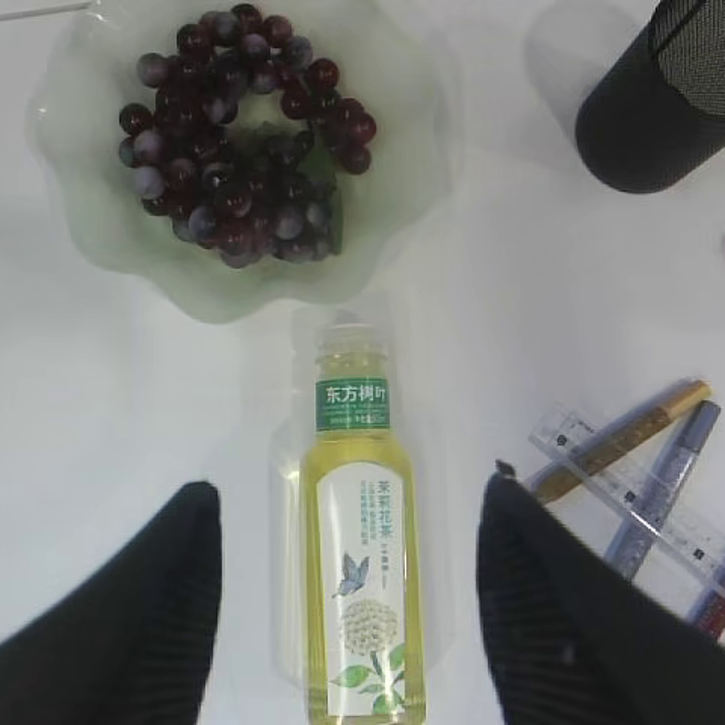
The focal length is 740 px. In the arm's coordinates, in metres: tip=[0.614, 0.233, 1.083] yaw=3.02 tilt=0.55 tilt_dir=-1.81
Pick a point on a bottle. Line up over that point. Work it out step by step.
Bottle: at (364, 648)
Spot straight below the gripper: (304, 488)
Error right in the picture ≈ 0.030 m
Error up in the picture ≈ -0.075 m
Picture right, in the arm's axes = (cos(yaw), sin(yaw)) = (cos(3.02), sin(3.02)) = (-0.993, 0.121)
Picture up, in the arm's axes = (-sin(yaw), cos(yaw)) = (-0.121, -0.993)
Move = error right * picture right + error up * picture up = 0.030 * (-0.993, 0.121) + (-0.075) * (-0.121, -0.993) = (-0.021, 0.078) m
New position = tip + move = (0.614, 0.233) + (-0.021, 0.078) = (0.593, 0.311) m
Length of the move = sqrt((-0.021)^2 + 0.078^2) = 0.081 m
Lined up before moving (within 0.02 m)? 0.081 >= 0.02, so no
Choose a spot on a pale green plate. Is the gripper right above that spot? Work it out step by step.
Pale green plate: at (89, 82)
Spot straight below the gripper: (304, 488)
Error right in the picture ≈ -0.123 m
Error up in the picture ≈ 0.220 m
Picture right, in the arm's axes = (cos(yaw), sin(yaw)) = (cos(3.02), sin(3.02)) = (-0.993, 0.121)
Picture up, in the arm's axes = (-sin(yaw), cos(yaw)) = (-0.121, -0.993)
Move = error right * picture right + error up * picture up = -0.123 * (-0.993, 0.121) + 0.220 * (-0.121, -0.993) = (0.096, -0.233) m
New position = tip + move = (0.614, 0.233) + (0.096, -0.233) = (0.710, 0.000) m
Length of the move = sqrt(0.096^2 + (-0.233)^2) = 0.252 m
Lined up (within 0.02 m)? 0.252 >= 0.02, so no
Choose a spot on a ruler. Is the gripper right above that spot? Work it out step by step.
Ruler: at (564, 434)
Spot straight below the gripper: (304, 488)
Error right in the picture ≈ 0.152 m
Error up in the picture ≈ 0.032 m
Picture right, in the arm's axes = (cos(yaw), sin(yaw)) = (cos(3.02), sin(3.02)) = (-0.993, 0.121)
Picture up, in the arm's axes = (-sin(yaw), cos(yaw)) = (-0.121, -0.993)
Move = error right * picture right + error up * picture up = 0.152 * (-0.993, 0.121) + 0.032 * (-0.121, -0.993) = (-0.155, -0.013) m
New position = tip + move = (0.614, 0.233) + (-0.155, -0.013) = (0.459, 0.220) m
Length of the move = sqrt((-0.155)^2 + (-0.013)^2) = 0.156 m
Lined up (within 0.02 m)? 0.156 >= 0.02, so no
